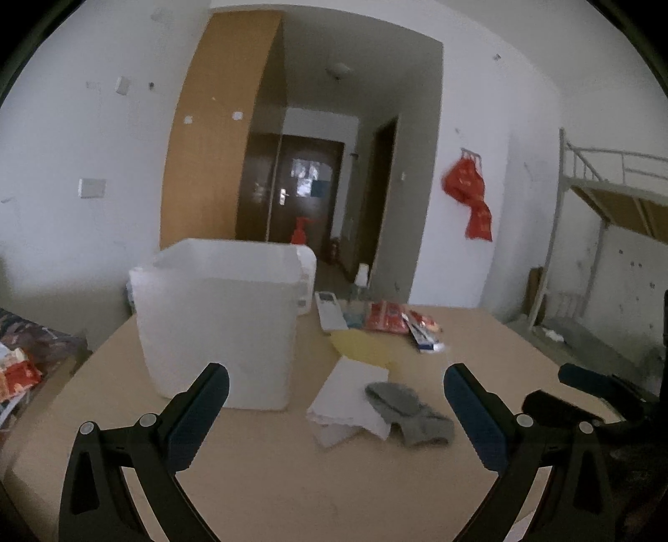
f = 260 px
What depth would a depth sensor at the camera report for the white remote at (330, 311)? 53.2 centimetres
What depth would a depth sensor at the camera report for the white cloth at (349, 396)? 29.1 centimetres
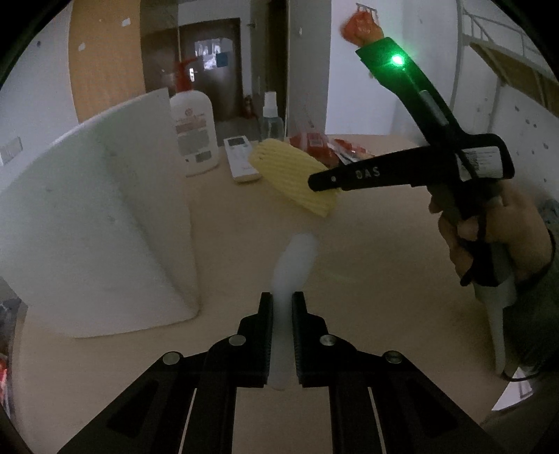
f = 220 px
What depth would a depth sensor at the camera report for point (339, 69)? 113.9 centimetres
What depth would a depth sensor at the camera report for point (138, 89)? 91.4 centimetres
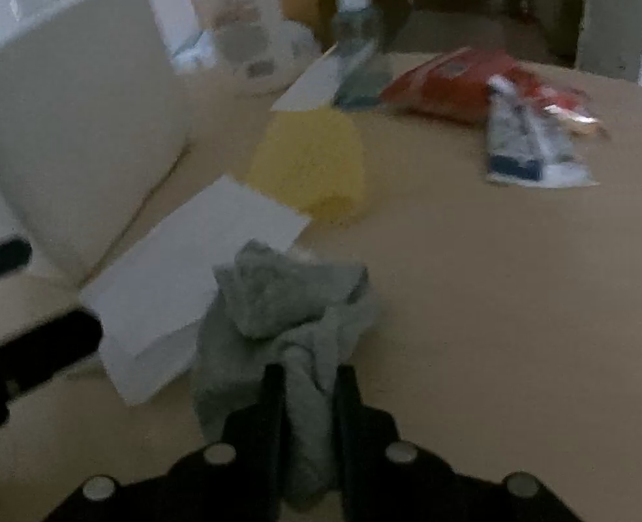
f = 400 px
What depth would a depth sensor at the camera report for the grey cloth at (288, 307)? 13.3 centimetres
What depth would a depth sensor at the camera report for point (366, 88)? 31.3 centimetres
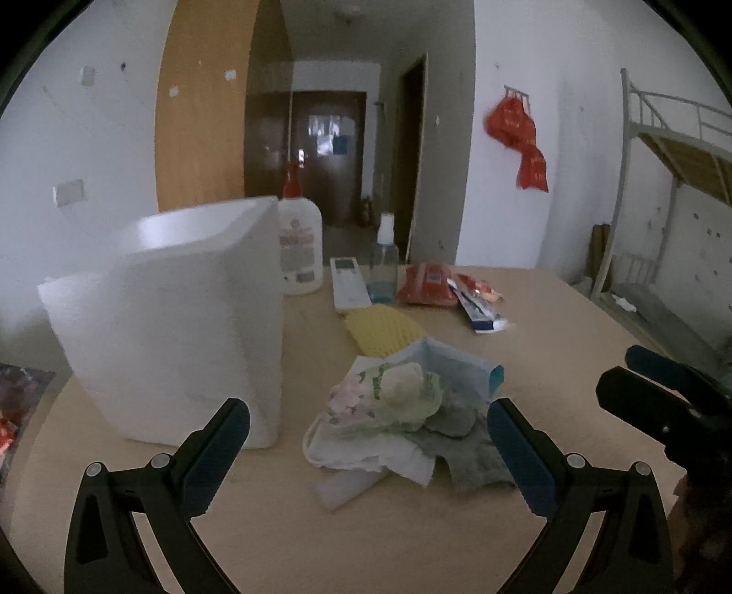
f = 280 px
What depth would a depth sensor at the camera report for the pump bottle at (299, 255)? 38.7 centimetres
What depth would a depth sensor at the camera report for the white remote at (349, 285)? 41.9 centimetres
